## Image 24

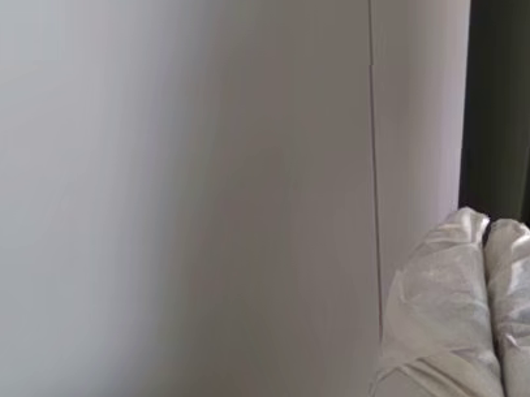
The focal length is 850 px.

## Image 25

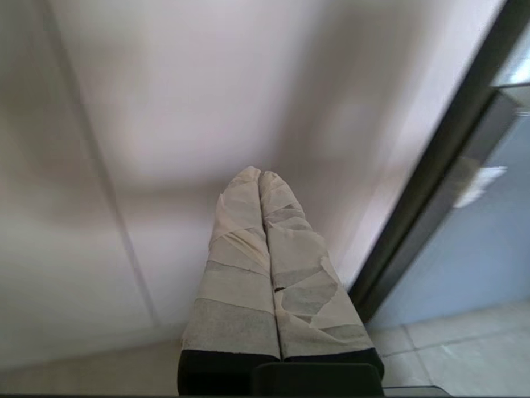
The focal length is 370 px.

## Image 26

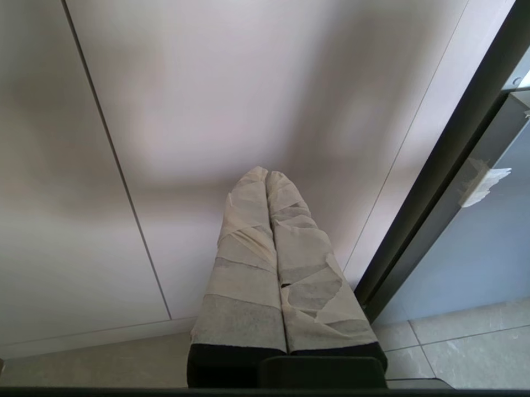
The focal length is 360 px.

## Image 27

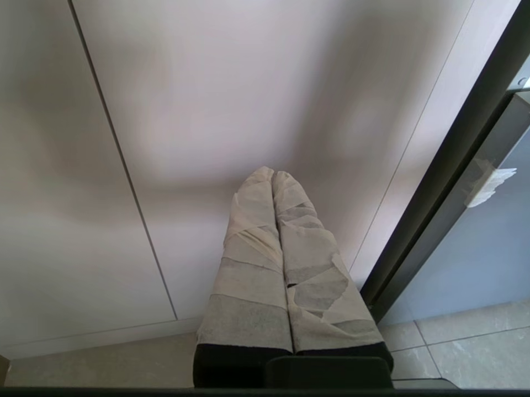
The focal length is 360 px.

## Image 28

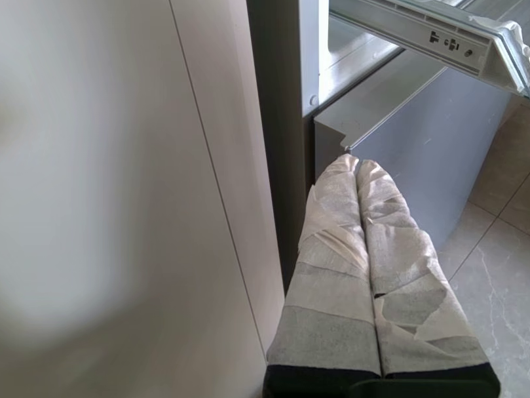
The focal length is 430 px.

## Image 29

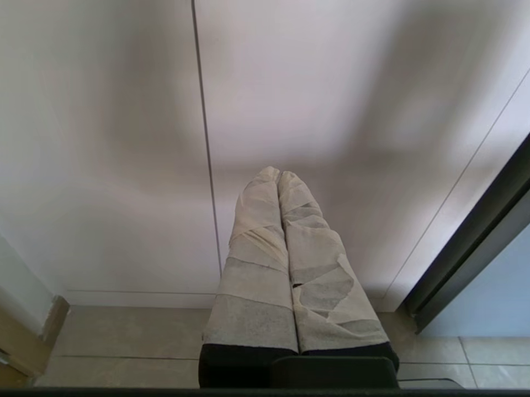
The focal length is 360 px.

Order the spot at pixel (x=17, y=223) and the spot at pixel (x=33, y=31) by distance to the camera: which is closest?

the spot at pixel (x=33, y=31)

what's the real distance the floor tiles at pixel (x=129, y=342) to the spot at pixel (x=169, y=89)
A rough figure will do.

roughly 79 cm

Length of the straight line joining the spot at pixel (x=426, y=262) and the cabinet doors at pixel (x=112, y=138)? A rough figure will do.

roughly 79 cm

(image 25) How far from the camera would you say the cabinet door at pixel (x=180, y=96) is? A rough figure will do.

roughly 44 cm

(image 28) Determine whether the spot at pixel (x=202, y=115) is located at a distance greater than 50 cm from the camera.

no

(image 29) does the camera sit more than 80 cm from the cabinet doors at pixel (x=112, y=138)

no

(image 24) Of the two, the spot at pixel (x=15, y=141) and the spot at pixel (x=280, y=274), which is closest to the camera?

the spot at pixel (x=15, y=141)

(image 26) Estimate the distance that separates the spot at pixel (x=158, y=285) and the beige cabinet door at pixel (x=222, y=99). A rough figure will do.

roughly 49 cm

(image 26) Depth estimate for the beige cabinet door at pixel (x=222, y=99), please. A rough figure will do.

roughly 46 cm

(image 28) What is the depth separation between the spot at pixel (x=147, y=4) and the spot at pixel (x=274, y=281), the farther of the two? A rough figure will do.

roughly 37 cm

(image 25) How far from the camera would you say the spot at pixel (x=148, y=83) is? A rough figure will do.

roughly 42 cm

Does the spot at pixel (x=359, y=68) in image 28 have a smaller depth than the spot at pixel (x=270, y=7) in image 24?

no

